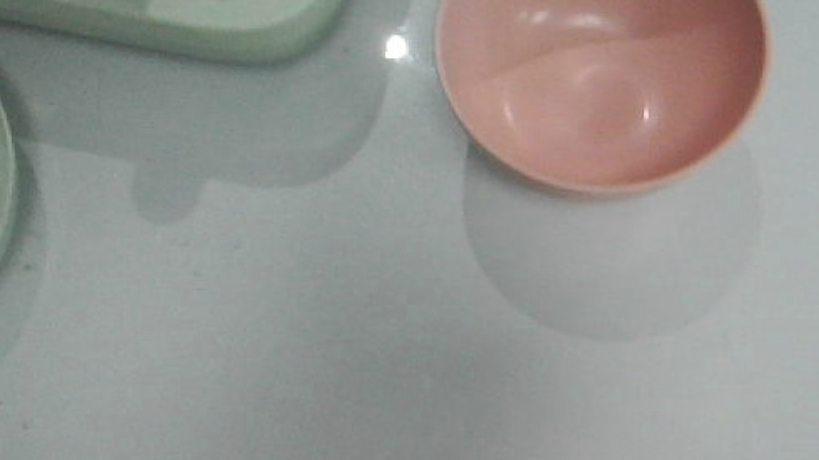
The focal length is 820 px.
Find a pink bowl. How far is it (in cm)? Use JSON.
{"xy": [601, 55], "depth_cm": 38.4}
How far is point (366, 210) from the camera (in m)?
0.373
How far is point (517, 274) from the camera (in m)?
0.368
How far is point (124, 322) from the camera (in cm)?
35.6
